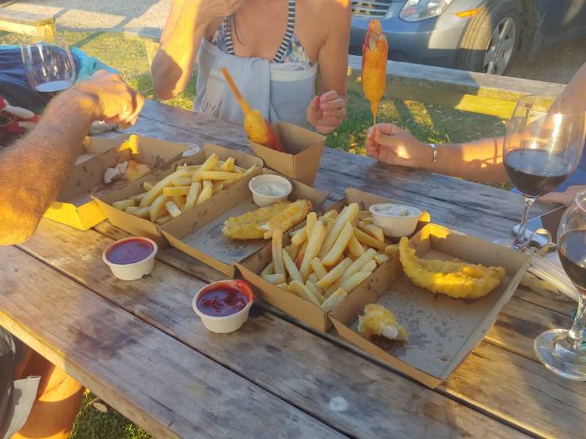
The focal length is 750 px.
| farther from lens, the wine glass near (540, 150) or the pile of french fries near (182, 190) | The pile of french fries. |
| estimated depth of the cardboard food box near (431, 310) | 92.0 cm. |
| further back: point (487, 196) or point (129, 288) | Point (487, 196). |
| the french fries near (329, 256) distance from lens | 94.0 cm. |
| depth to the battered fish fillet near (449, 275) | 90.9 cm. |
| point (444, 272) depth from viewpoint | 92.6 cm. |
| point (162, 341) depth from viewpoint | 90.3 cm. |
